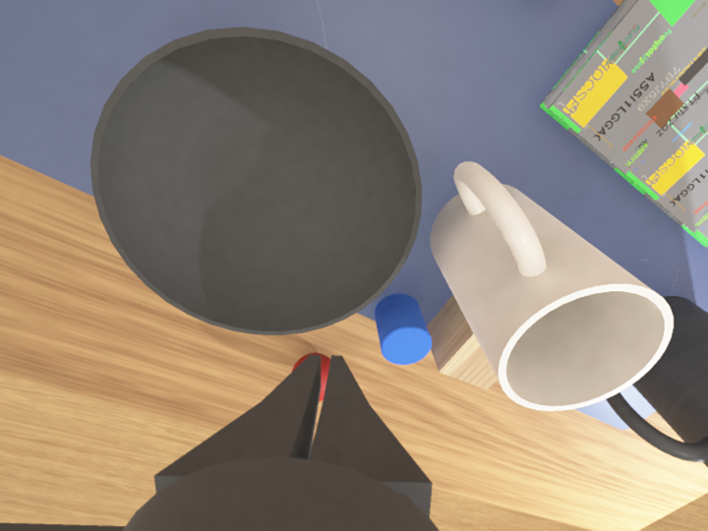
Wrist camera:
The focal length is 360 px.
From where the picture was taken, the cube located at (458, 347) is about 0.229m away.
In the depth comparison of point (46, 477) and the bowl located at (256, 181), the closer one is the bowl located at (256, 181).
Comparing the mug located at (511, 298) with point (143, 290), the object at greater depth is point (143, 290).
Of the cylinder located at (401, 329) and point (460, 236), the shallower in depth is point (460, 236).
Relative to the camera, point (201, 294) sits at a depth of 0.209m.
